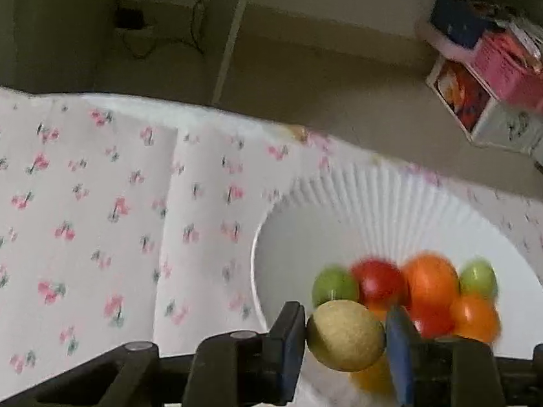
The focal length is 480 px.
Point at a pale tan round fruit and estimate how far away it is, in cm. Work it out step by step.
Location: (342, 333)
Edges: (345, 300), (345, 371)
Apparent size = 371 - 300 = 71 px
True size ≈ 2.3 cm
Distance from the camera = focal length · true size / apparent size = 480 · 2.3 / 71 = 15.5 cm
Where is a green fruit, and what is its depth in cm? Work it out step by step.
Location: (335, 283)
Edges: (312, 288), (357, 281)
Apparent size = √((357 - 312)² + (288 - 281)²) = 46 px
True size ≈ 2.6 cm
Distance from the camera = focal length · true size / apparent size = 480 · 2.6 / 46 = 27.1 cm
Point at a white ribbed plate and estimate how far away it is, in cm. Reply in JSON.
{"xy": [342, 216], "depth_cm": 32.9}
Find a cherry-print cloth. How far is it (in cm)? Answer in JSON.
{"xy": [62, 230], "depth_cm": 26.9}
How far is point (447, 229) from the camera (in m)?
0.358
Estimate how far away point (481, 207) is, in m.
0.449
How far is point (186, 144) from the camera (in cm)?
36.0
